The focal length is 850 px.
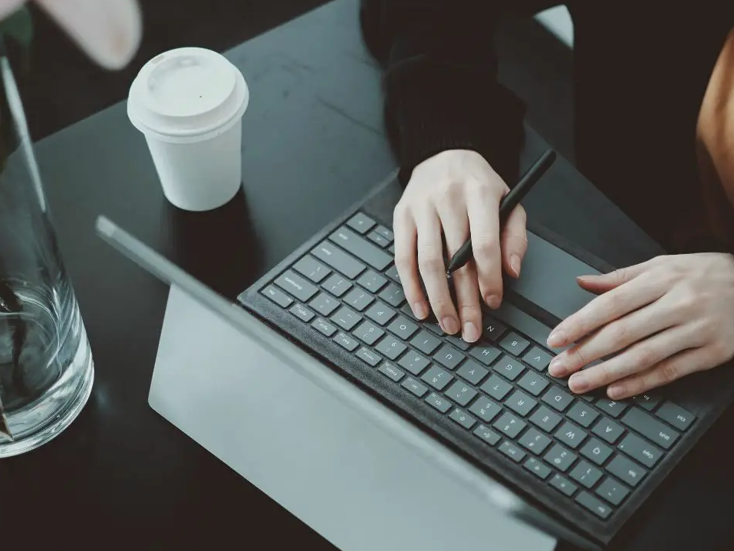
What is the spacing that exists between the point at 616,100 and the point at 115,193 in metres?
0.55

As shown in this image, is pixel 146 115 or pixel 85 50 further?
pixel 146 115

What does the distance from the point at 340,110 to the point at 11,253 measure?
1.29 feet

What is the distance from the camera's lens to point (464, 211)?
750 mm

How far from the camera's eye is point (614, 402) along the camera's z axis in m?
0.62

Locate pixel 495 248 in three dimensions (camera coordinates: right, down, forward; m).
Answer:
(0.10, -0.02, 0.69)

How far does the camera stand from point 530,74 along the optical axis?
0.95 metres

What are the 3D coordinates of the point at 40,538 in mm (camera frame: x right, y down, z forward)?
(-219, 176, 569)

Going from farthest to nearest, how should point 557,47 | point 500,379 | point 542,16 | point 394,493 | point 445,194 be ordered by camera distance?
point 542,16, point 557,47, point 445,194, point 500,379, point 394,493

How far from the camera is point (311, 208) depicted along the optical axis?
2.52 ft

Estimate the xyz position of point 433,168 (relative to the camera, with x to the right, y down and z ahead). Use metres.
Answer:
(0.06, -0.10, 0.77)

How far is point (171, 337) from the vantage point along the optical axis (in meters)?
0.60

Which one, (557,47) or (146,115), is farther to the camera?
(557,47)

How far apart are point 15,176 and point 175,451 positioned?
23cm

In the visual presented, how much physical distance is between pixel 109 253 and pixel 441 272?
288 mm

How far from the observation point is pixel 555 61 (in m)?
0.98

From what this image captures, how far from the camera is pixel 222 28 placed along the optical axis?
1862 millimetres

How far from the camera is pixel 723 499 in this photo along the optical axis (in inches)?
23.7

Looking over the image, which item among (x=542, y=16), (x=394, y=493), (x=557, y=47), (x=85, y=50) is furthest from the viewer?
(x=542, y=16)

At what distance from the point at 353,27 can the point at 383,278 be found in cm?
36

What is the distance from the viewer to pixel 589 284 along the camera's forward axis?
0.69 metres

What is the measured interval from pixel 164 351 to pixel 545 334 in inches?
11.3

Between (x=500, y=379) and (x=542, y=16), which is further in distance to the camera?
(x=542, y=16)
